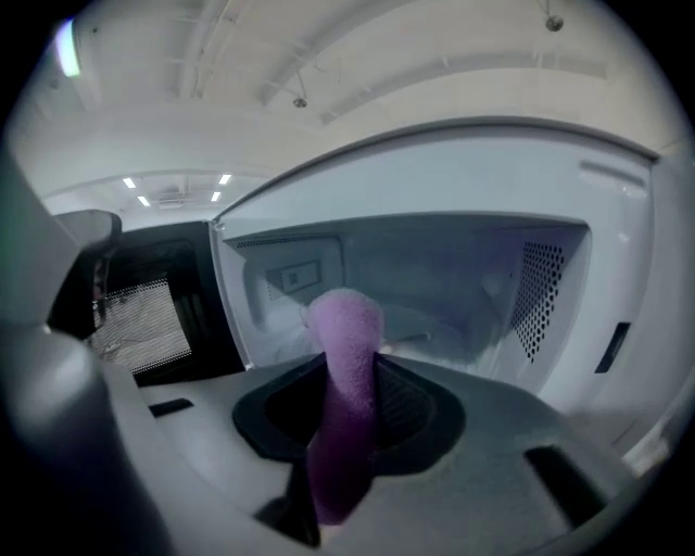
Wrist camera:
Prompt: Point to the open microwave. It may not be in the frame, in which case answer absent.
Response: (456, 261)

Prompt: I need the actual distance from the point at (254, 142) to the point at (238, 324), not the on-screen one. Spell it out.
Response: Three hundred ninety-one centimetres.

